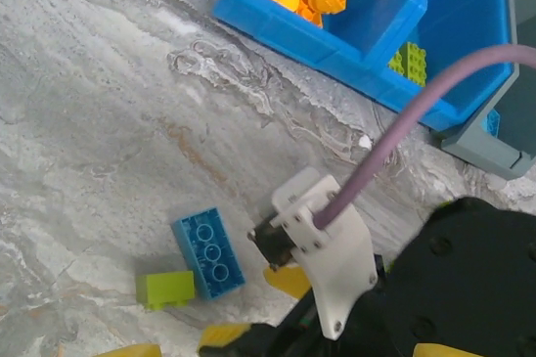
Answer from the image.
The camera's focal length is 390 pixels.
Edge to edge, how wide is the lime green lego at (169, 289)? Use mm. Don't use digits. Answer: twenty-one millimetres
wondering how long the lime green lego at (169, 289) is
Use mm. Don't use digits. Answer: forty millimetres
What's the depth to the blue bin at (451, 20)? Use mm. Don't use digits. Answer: four hundred sixty-five millimetres
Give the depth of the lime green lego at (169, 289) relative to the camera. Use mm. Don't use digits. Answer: two hundred fifty-five millimetres
